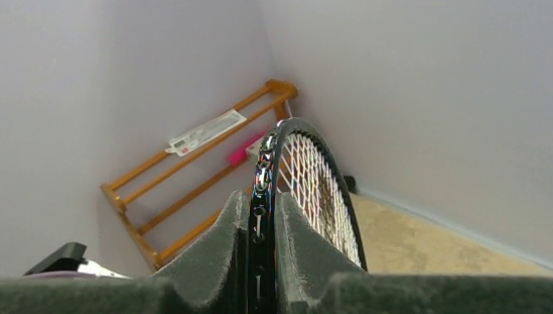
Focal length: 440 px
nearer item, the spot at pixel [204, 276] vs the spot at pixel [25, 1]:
The spot at pixel [204, 276]
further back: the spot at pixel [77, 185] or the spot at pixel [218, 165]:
The spot at pixel [218, 165]
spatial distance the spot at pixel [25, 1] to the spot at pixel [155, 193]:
18.4 inches
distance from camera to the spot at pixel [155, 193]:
39.5 inches
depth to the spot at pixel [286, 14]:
38.2 inches
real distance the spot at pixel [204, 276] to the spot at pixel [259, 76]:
41.6 inches
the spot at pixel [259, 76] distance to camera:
43.6 inches
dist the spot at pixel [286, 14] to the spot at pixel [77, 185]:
22.8 inches
